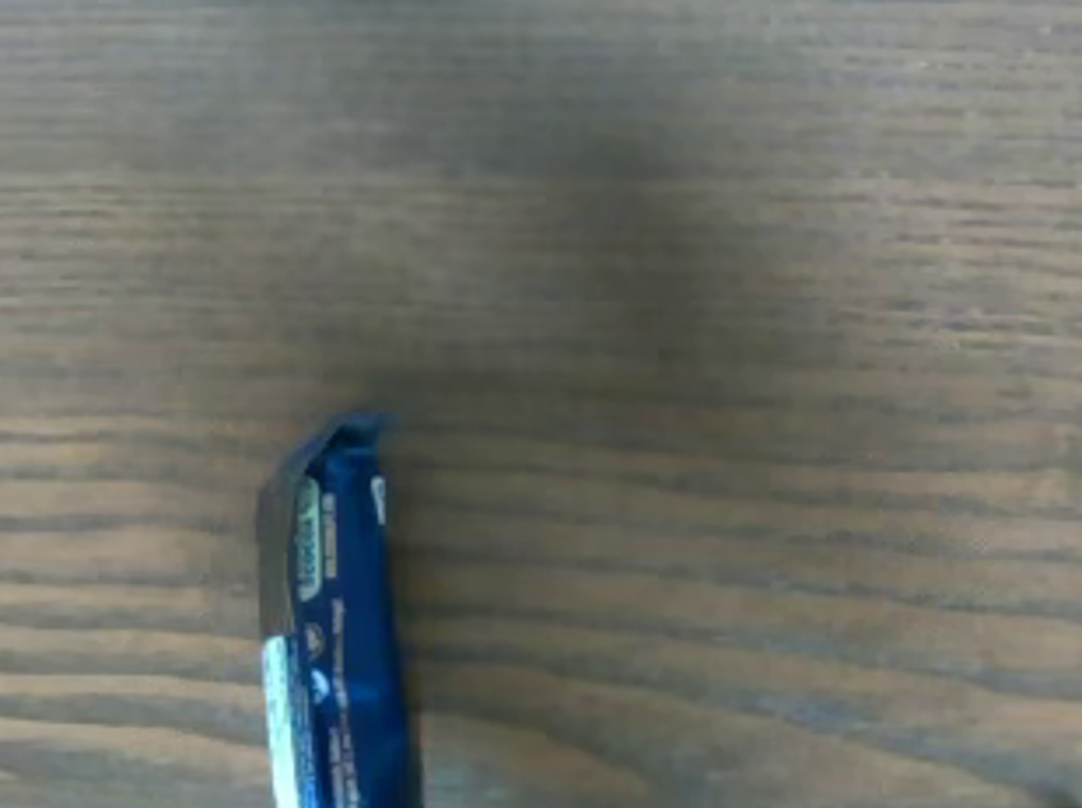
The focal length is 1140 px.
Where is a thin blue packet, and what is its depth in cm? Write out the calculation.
Pixel: (341, 729)
Edge pixels: (275, 775), (415, 760)
Size in the image = √((415 - 275)² + (775 - 760)²) = 141 px
Actual size ≈ 2.7 cm
Depth = focal length × actual size / size in the image = 1140 × 2.7 / 141 = 21.8 cm
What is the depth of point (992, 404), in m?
0.254
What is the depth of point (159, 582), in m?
0.249
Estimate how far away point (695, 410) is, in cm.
25.6
